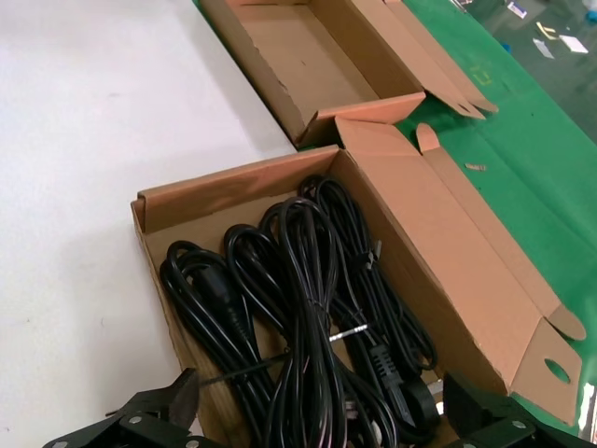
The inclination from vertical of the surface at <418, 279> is 15°.
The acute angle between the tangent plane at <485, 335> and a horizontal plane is 24°.
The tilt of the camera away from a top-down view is 37°.
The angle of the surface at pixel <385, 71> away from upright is 4°.
